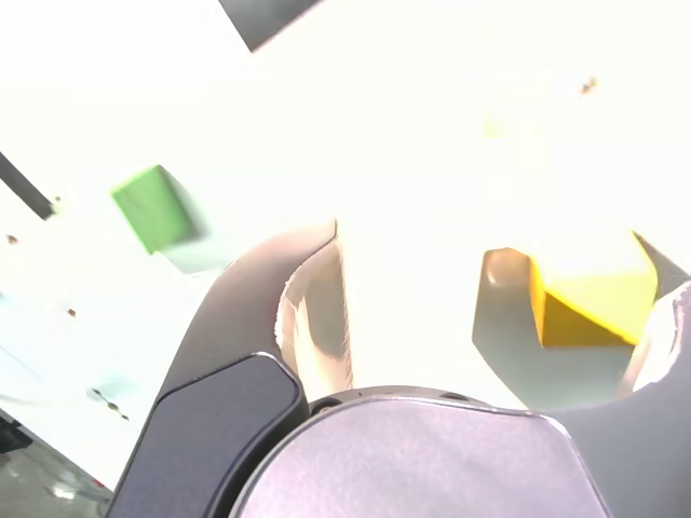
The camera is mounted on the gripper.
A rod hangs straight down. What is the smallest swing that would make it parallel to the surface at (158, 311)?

90°

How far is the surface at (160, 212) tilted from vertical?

0°

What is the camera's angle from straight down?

36°

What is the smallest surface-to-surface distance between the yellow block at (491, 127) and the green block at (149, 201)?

16.2 centimetres

